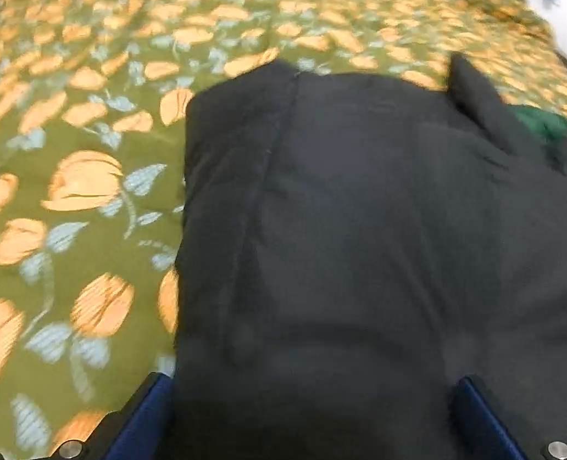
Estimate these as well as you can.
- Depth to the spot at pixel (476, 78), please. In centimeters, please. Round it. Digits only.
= 22
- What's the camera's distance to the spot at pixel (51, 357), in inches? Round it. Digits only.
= 4
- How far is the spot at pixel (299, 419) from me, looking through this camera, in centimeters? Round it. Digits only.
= 9
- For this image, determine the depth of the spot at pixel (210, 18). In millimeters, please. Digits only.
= 319
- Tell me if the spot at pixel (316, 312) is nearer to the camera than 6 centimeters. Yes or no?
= No.
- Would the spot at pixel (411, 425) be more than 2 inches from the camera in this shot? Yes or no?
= Yes.
